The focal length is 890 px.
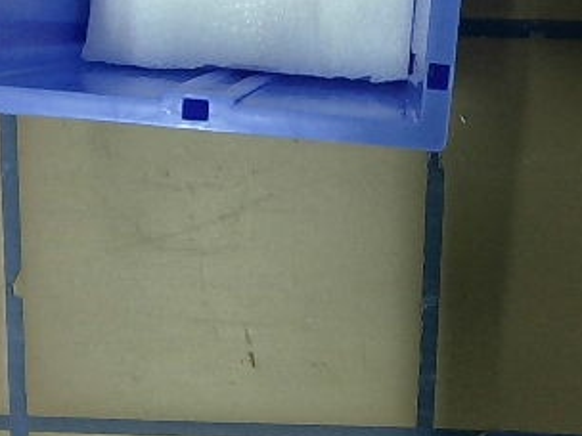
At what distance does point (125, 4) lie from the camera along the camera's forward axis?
0.45 m

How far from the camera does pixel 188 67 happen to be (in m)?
0.46

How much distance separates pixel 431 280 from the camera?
0.51m

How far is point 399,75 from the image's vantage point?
44.9 centimetres

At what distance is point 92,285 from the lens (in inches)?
20.63

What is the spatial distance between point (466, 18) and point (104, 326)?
271 millimetres

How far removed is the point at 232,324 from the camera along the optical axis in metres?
0.52

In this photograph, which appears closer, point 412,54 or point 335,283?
point 412,54

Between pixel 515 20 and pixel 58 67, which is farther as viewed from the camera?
pixel 515 20

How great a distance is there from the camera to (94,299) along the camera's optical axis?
20.69 inches

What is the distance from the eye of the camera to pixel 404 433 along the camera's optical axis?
0.53m

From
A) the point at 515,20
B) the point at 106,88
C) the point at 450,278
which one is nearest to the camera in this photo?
the point at 106,88

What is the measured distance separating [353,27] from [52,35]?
0.480 feet

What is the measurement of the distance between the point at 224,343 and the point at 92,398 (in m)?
0.09

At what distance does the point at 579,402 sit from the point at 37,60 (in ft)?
1.15

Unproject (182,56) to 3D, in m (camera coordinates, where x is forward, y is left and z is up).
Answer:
(0.456, 0.055, 0.083)

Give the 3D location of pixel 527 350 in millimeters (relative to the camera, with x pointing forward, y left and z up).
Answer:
(509, -137, -77)

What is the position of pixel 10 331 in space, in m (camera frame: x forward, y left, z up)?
(0.535, 0.163, -0.066)

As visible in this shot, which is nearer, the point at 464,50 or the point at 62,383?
the point at 464,50

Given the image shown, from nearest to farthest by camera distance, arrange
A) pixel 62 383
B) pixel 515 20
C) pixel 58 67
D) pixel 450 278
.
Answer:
pixel 58 67, pixel 515 20, pixel 450 278, pixel 62 383

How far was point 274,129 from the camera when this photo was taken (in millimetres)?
351

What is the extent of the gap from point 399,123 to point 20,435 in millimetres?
331

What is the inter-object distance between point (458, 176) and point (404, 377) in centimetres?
12.3
